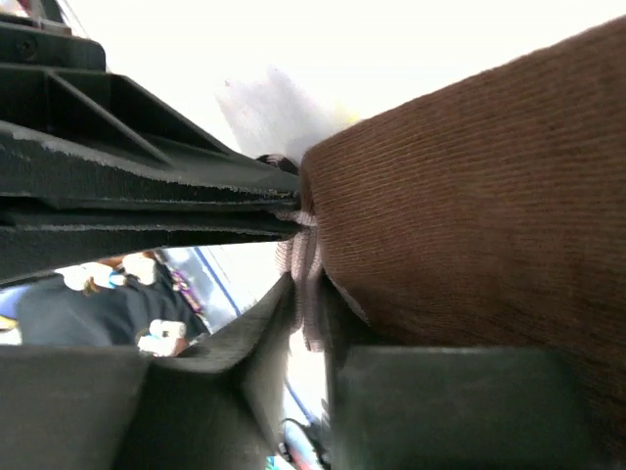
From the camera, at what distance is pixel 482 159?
0.217 feet

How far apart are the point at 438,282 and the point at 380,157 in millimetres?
30

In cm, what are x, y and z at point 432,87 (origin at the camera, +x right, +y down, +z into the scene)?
(2.0, -2.6, 6.9)

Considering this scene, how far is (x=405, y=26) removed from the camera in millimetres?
67

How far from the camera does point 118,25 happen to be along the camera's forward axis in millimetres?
199

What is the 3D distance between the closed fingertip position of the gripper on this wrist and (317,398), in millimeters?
186

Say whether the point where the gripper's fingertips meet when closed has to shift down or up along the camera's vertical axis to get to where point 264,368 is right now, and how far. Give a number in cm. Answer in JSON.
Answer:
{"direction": "down", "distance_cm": 1.8}

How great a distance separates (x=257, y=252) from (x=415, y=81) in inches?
6.40

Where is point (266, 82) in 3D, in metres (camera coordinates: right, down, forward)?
(-0.016, -0.044, 0.113)

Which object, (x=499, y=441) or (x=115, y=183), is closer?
(x=499, y=441)

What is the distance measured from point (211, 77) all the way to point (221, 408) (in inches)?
4.72

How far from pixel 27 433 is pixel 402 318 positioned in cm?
8.3

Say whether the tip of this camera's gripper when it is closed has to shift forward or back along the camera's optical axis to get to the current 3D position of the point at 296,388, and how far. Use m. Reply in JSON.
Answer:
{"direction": "forward", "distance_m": 0.195}

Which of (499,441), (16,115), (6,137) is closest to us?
(499,441)

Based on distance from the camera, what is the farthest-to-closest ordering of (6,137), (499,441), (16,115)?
(16,115) → (6,137) → (499,441)

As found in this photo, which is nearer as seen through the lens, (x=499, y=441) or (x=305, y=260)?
(x=499, y=441)

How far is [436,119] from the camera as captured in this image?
70 millimetres

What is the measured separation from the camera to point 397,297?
3.84 inches

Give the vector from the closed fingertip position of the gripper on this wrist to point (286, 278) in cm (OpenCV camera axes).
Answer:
(-0.7, -0.3, -1.7)

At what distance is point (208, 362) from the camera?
6.3 cm

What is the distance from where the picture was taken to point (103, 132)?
0.106 meters

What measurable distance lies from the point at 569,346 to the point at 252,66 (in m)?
0.106

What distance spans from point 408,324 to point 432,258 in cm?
2.4

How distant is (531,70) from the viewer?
0.054 m

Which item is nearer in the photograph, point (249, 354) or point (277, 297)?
point (249, 354)

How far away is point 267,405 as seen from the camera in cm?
10.6

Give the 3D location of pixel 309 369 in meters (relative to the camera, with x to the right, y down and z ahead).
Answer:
(-0.008, 0.094, 0.265)
